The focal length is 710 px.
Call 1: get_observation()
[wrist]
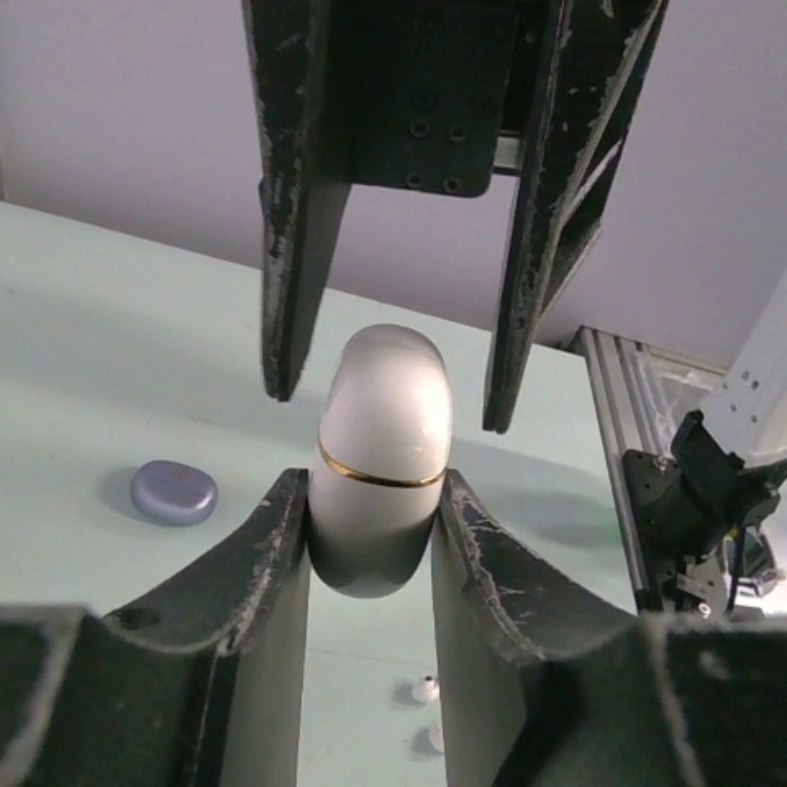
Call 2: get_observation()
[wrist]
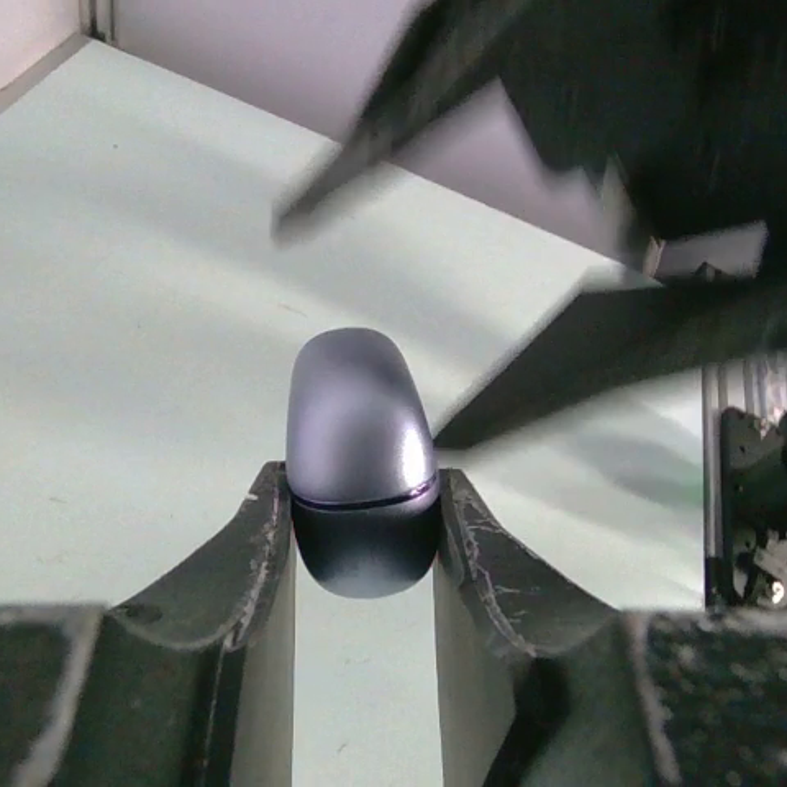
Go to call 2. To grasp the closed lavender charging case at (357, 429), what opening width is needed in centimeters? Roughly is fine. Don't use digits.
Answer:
Three centimetres.
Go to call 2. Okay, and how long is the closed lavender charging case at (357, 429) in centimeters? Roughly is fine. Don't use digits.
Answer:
Five centimetres.
